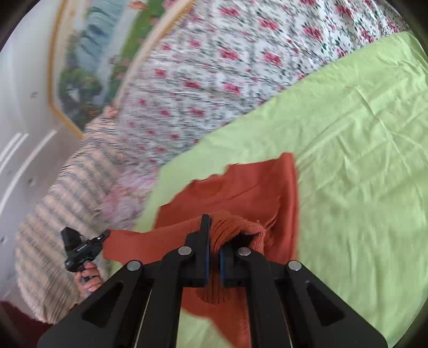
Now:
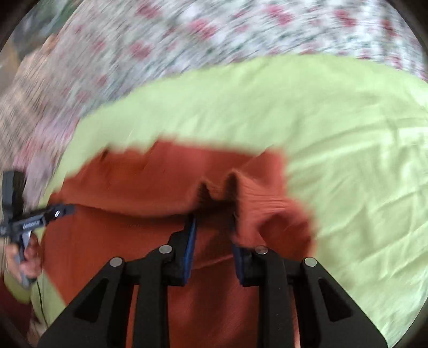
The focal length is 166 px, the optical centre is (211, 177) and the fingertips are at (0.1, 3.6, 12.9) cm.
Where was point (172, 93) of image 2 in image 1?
[229, 136]
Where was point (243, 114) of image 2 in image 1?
[272, 139]
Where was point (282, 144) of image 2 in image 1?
[295, 148]
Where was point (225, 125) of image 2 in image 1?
[264, 148]
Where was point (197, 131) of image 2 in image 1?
[250, 156]
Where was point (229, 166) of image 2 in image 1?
[266, 171]
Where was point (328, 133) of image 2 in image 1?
[319, 131]
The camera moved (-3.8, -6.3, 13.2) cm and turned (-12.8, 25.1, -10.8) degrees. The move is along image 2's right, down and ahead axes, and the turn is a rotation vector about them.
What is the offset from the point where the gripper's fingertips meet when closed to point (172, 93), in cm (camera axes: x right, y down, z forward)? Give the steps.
Same point in image 1: (229, 136)
Lens distortion: too large to triangulate
Depth by eye: about 27.7 cm
Right of the camera: about -7.3 cm
Down from the camera: about -15.8 cm
Offset = (right, down, depth) - fingertips = (-7.3, -15.8, 27.7) - (0.1, 3.6, 12.9) = (-7.4, -19.4, 14.8) cm
Between the fingers? no
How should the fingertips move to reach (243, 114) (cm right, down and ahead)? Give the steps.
Same point in image 1: (272, 139)
Lens distortion: too large to triangulate
Depth by eye: about 20.5 cm
Right of the camera: about 4.2 cm
Down from the camera: about -8.2 cm
Offset = (right, down, depth) - fingertips = (4.2, -8.2, 20.5) - (0.1, 3.6, 12.9) = (4.1, -11.8, 7.6) cm
Between the fingers? no
